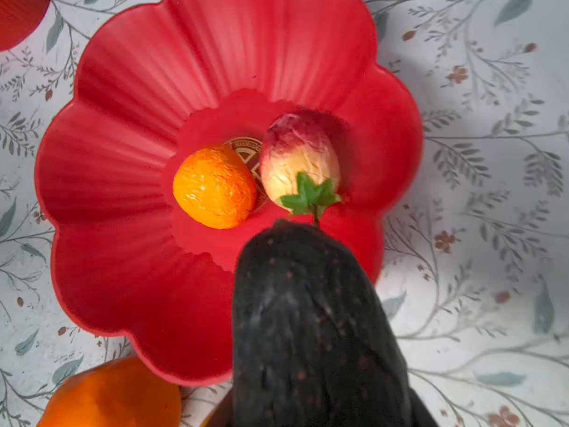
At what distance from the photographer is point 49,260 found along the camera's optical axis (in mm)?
291

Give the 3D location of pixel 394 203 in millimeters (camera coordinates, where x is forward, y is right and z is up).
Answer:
(165, 60, 5)

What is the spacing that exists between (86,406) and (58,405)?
2.1 centimetres

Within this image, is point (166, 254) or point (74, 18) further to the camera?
point (74, 18)

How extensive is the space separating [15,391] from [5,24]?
307 millimetres

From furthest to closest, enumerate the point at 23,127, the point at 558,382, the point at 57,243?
the point at 23,127 > the point at 57,243 > the point at 558,382

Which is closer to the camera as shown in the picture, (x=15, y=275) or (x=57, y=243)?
(x=57, y=243)

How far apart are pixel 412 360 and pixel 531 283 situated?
0.088 meters

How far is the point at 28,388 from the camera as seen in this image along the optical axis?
0.273 metres

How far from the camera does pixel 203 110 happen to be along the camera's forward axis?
0.272 metres

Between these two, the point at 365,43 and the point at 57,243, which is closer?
the point at 365,43

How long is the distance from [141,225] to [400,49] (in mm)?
233

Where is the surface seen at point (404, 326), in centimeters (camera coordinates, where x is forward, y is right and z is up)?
(19.6, 7.9, -7.0)

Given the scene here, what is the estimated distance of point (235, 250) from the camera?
0.239 meters

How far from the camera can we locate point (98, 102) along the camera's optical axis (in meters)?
0.251

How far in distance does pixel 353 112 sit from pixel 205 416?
223 millimetres

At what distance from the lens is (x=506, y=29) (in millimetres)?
212

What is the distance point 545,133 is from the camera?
0.191m

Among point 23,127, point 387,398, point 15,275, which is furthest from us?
point 23,127

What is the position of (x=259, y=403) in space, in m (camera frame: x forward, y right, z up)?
(0.063, -0.005, -0.036)

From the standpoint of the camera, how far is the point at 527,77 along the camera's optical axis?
20.1 cm

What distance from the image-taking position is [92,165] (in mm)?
254

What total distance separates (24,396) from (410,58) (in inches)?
15.29
